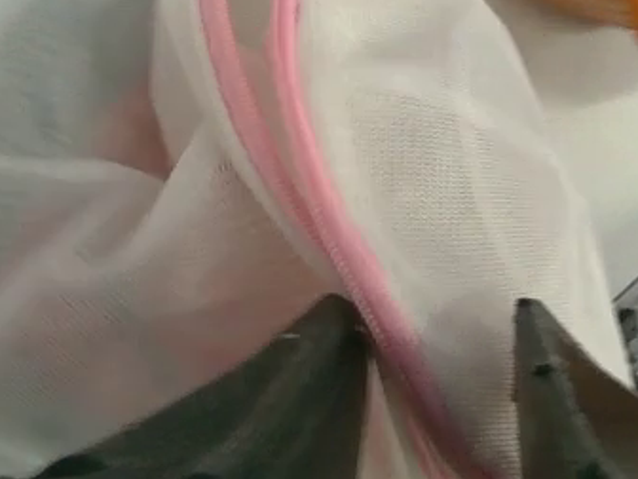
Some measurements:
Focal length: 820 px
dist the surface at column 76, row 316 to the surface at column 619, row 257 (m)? About 0.469m, straight-line.
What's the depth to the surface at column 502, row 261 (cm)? Close to 15.2cm.
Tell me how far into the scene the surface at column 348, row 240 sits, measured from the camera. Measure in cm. Depth: 13.5cm.
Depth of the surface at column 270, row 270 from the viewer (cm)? Depth: 15.7cm.
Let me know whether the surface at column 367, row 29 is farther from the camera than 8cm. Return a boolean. True
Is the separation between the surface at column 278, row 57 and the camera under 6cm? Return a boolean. False
